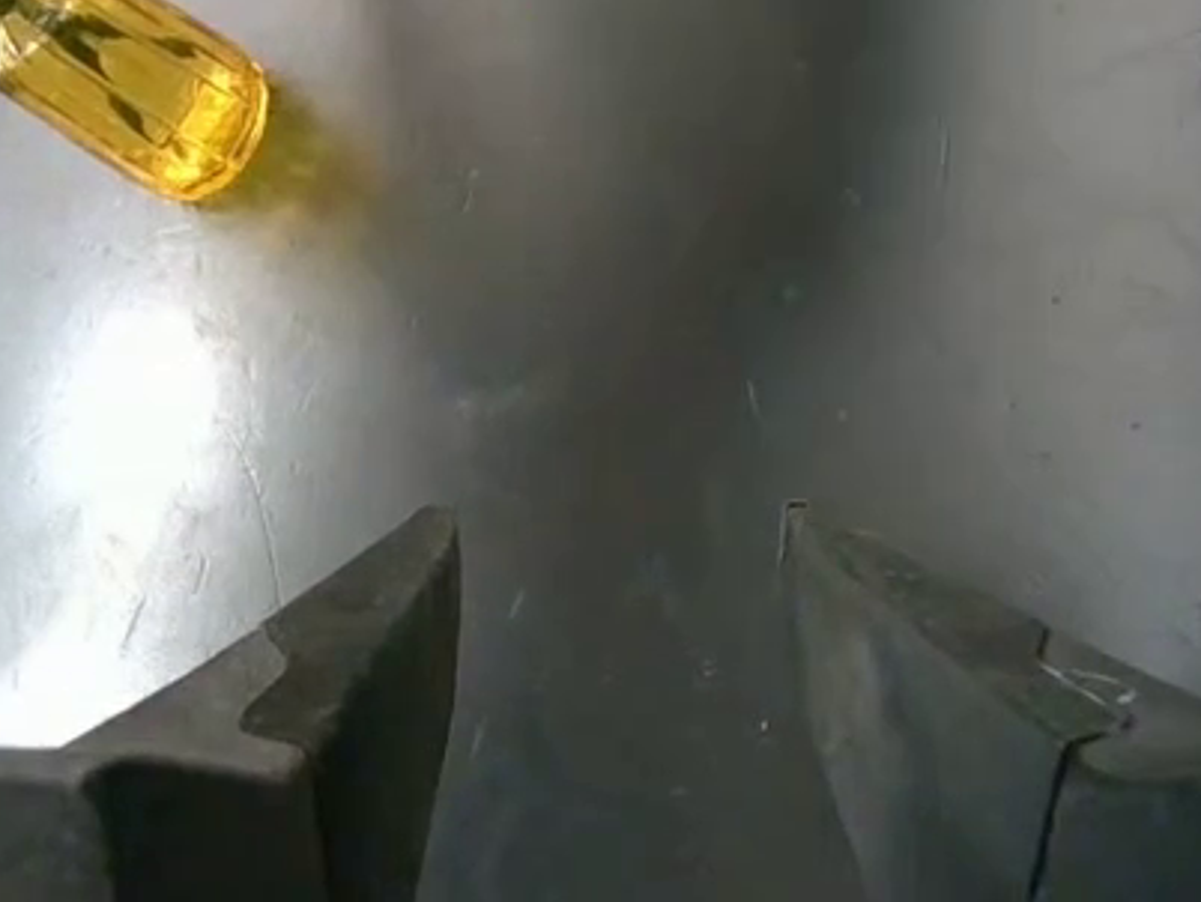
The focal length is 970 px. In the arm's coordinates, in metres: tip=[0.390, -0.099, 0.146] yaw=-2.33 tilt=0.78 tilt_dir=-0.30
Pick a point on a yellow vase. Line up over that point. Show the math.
Yellow vase: at (91, 52)
Spot straight below the gripper: (824, 636)
Gap right in the image: about -0.204 m
Gap up in the image: about 0.187 m
Image right, in the arm's axes = (cos(yaw), sin(yaw)) = (cos(-2.33), sin(-2.33)) = (-0.688, -0.725)
Image up, in the arm's axes = (-sin(yaw), cos(yaw)) = (0.725, -0.688)
Move = gap right * image right + gap up * image up = -0.204 * (-0.688, -0.725) + 0.187 * (0.725, -0.688) = (0.276, 0.019) m
New position = tip + move = (0.390, -0.099) + (0.276, 0.019) = (0.666, -0.080) m
Distance to move = sqrt(0.276^2 + 0.019^2) = 0.277 m
Already lined up (within 0.02 m)? 0.277 >= 0.02, so no
